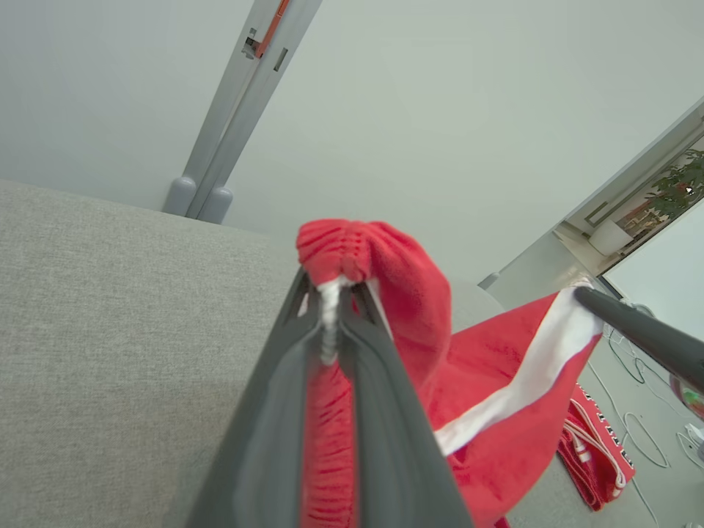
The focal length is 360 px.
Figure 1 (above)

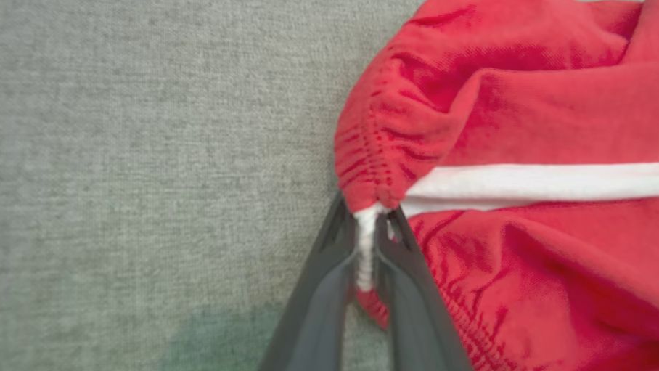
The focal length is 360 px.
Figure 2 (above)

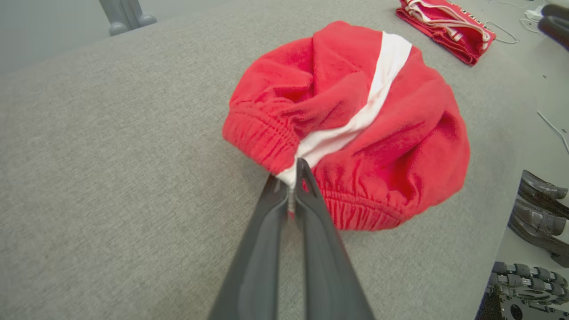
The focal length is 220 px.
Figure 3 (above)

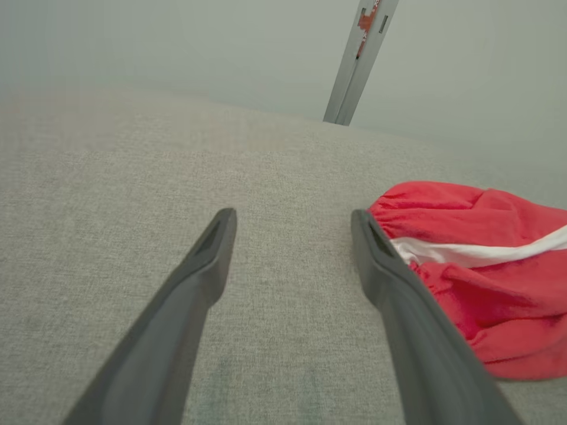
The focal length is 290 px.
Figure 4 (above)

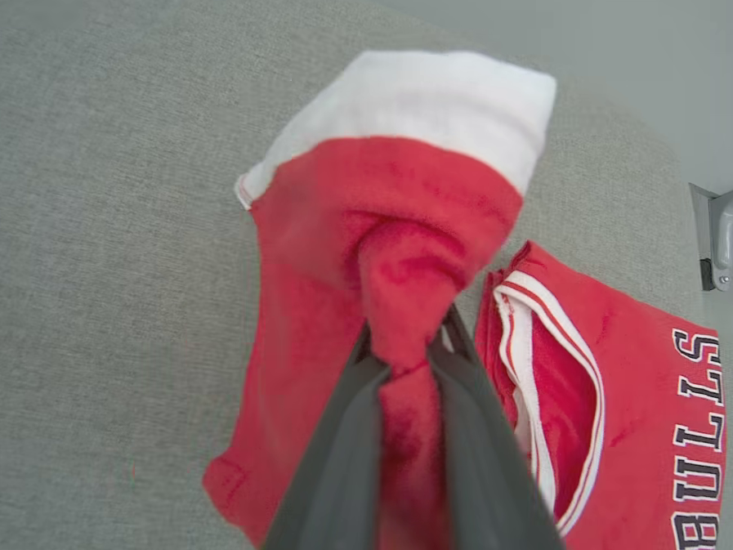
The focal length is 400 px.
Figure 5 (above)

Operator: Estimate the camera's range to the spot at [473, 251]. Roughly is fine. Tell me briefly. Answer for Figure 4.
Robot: 8 inches or so.
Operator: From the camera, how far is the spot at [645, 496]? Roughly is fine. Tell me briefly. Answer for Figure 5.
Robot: Depth: 9 inches.
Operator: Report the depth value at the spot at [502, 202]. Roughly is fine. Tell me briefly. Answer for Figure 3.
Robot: It's about 9 inches away.
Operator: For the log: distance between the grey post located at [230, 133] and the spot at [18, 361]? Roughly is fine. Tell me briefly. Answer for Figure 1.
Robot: 19 inches or so.
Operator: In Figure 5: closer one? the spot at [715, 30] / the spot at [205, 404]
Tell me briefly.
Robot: The spot at [205, 404], it seems.
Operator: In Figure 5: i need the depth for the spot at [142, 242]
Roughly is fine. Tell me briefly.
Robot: Around 8 inches.
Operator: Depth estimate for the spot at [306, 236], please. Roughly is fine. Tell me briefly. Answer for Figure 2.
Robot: Its depth is about 4 inches.
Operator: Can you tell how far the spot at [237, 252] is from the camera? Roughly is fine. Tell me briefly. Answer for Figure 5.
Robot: The spot at [237, 252] sits about 9 inches away.
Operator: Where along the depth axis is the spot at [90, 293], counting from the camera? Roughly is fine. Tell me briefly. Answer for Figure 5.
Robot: About 8 inches from the camera.
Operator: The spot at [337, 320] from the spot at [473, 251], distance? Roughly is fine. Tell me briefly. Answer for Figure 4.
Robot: Just about 4 inches.
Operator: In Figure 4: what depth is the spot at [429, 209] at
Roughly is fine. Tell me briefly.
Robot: Approximately 8 inches.
